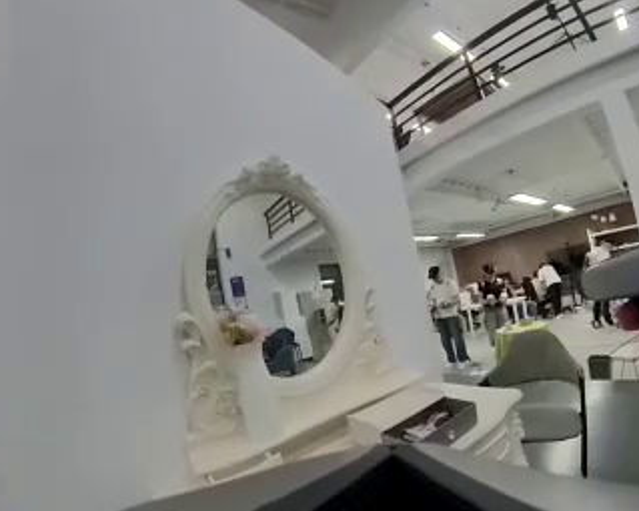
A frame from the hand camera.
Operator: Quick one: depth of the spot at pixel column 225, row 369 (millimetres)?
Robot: 742 mm
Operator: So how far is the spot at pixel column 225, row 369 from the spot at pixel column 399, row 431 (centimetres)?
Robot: 46.5 cm
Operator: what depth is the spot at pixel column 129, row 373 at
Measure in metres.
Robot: 0.654 m
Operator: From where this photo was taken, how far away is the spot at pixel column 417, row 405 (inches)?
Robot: 27.2 in
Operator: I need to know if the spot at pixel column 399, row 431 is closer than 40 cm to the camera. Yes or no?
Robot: no
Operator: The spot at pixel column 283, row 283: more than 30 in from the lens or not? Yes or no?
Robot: yes
